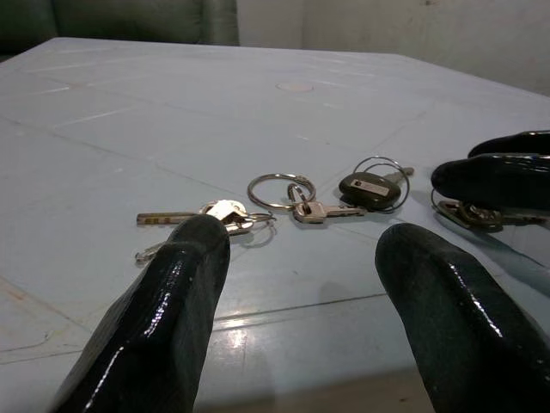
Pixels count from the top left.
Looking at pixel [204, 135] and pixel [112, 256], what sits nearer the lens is pixel [112, 256].
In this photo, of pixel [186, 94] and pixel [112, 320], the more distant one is pixel [186, 94].
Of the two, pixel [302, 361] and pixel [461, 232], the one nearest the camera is pixel [302, 361].
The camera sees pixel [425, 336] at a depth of 8 cm.
